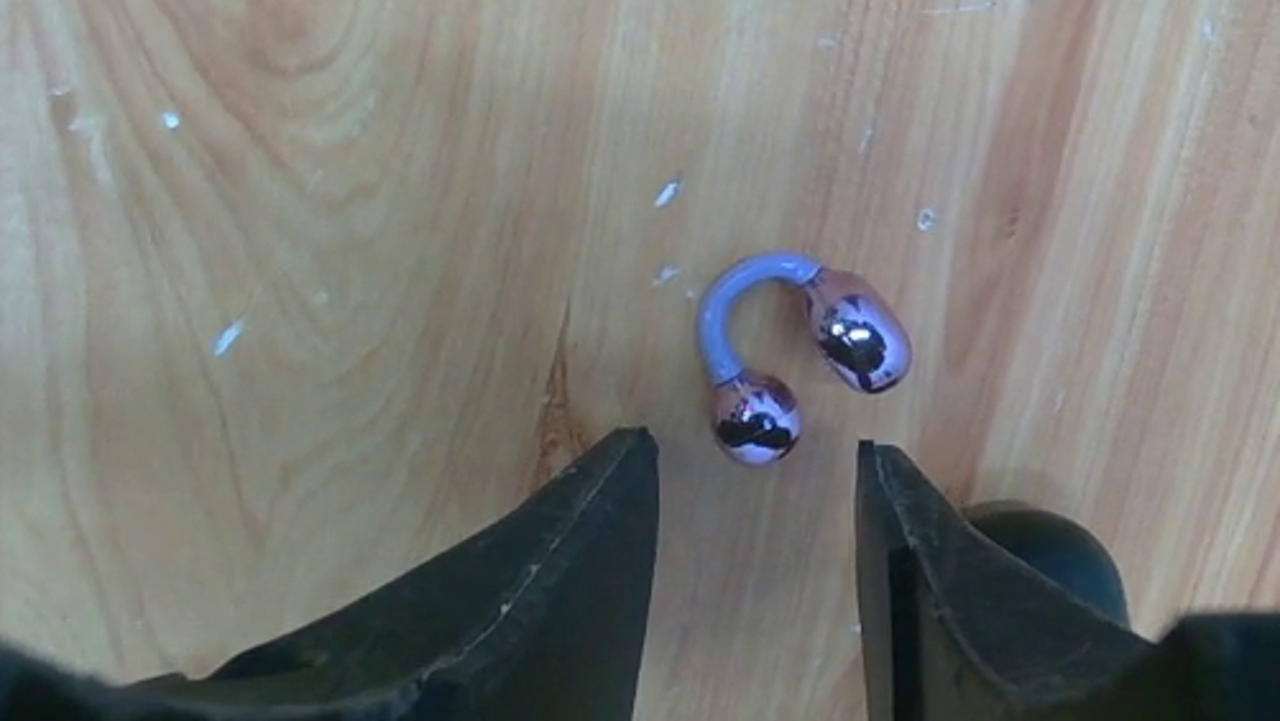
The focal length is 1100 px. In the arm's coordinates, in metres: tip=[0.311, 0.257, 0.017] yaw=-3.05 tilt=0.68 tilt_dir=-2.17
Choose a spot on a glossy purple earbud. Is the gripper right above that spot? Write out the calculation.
Glossy purple earbud: at (859, 336)
Spot straight below the gripper: (730, 445)
Error right in the image ≈ 0.015 m
Error up in the image ≈ 0.017 m
Image right, in the arm's axes = (cos(yaw), sin(yaw)) = (cos(-3.05), sin(-3.05)) = (-0.996, -0.091)
Image up, in the arm's axes = (-sin(yaw), cos(yaw)) = (0.091, -0.996)
Move = error right * image right + error up * image up = 0.015 * (-0.996, -0.091) + 0.017 * (0.091, -0.996) = (-0.013, -0.018) m
Target = tip + move = (0.311, 0.257) + (-0.013, -0.018) = (0.298, 0.239) m
Distance to move = sqrt((-0.013)^2 + (-0.018)^2) = 0.022 m
Lined up (within 0.02 m)? 0.022 >= 0.02, so no
